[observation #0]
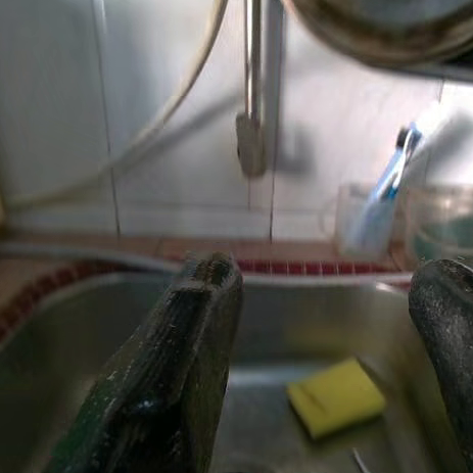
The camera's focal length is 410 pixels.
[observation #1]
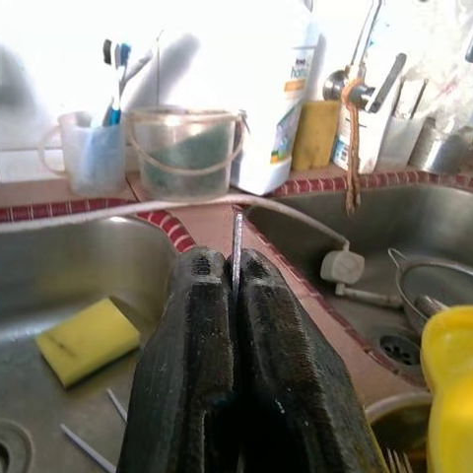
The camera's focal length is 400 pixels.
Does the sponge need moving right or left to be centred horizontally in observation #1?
right
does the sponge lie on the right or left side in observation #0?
right
